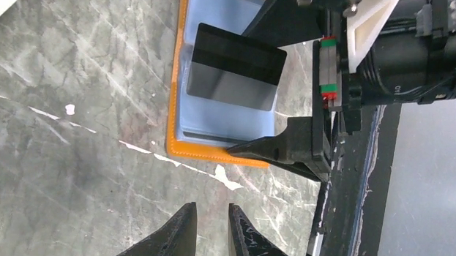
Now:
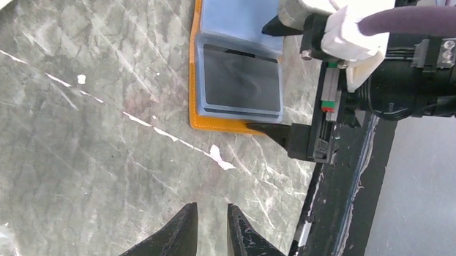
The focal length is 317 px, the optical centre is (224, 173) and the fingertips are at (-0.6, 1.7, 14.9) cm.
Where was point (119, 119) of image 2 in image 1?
[116, 149]
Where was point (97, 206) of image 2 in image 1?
[100, 248]
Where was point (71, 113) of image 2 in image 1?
[62, 149]
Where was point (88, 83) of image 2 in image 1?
[77, 112]
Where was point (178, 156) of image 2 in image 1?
[182, 182]
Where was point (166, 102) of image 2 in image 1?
[165, 125]
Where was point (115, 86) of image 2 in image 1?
[108, 113]
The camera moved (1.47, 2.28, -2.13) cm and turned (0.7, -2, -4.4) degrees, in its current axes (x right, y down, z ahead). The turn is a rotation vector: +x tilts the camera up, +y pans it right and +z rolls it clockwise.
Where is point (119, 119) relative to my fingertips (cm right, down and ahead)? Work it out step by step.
Match in image 1: (116, 149)
Lens distortion: small
Without the rotation = (116, 149) rotated by (-0.7, 2, 4.4) degrees = (130, 145)
Shift in y = 145 - 119 = 26 px
Pixels from centre = 145 - 173 = -28 px
Depth = (focal length · move down - pixels from centre · move ahead) / shift = (317 · 2.28 - (-28) · (-2.13)) / 26 = (722.76 - 59.64) / 26 = 663.12 / 26 = 25.5 cm
Right of the camera = (x - centre x) · depth / focal length = (119 - 224) · 25.5 / 317 = -8.4 cm
Down from the camera = (y - centre y) · depth / focal length = (119 - 173) · 25.5 / 317 = -4.3 cm
From the fingertips = (right, down, depth) - fingertips = (-8.4, -4.3, 25.5) - (-0.6, 1.7, 14.9) = (-7.8, -6.0, 10.6) cm
Is that point where the fingertips would close? no
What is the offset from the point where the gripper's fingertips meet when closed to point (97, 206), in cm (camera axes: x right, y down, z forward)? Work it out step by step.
Match in image 1: (100, 248)
Lens distortion: small
Without the rotation = (100, 248) rotated by (-0.7, 2, 4.4) degrees = (107, 242)
Shift in y = 242 - 206 = 36 px
Pixels from centre = 242 - 173 = 69 px
Depth = (focal length · move down - pixels from centre · move ahead) / shift = (317 · 2.28 - 69 · (-2.13)) / 36 = (722.76 - (-146.97)) / 36 = 869.73 / 36 = 24.2 cm
Right of the camera = (x - centre x) · depth / focal length = (97 - 224) · 24.2 / 317 = -9.7 cm
Down from the camera = (y - centre y) · depth / focal length = (206 - 173) · 24.2 / 317 = 2.5 cm
From the fingertips = (right, down, depth) - fingertips = (-9.7, 2.5, 24.2) - (-0.6, 1.7, 14.9) = (-9.1, 0.8, 9.3) cm
Is that point where the fingertips would close? no
